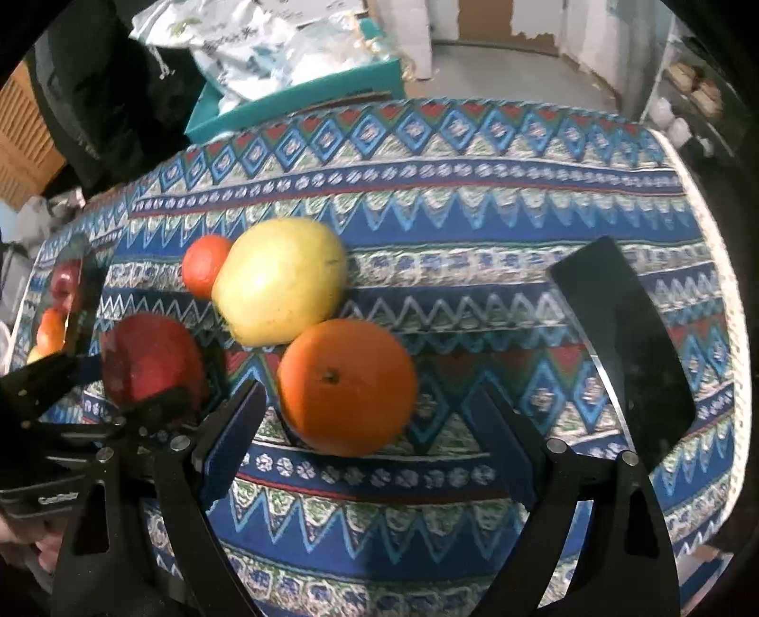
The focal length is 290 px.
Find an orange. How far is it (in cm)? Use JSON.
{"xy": [347, 385], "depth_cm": 11.1}
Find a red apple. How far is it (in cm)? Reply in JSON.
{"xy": [148, 361], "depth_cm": 12.4}
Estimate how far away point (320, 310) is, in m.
0.144
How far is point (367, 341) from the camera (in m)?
0.119
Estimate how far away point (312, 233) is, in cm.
14.6
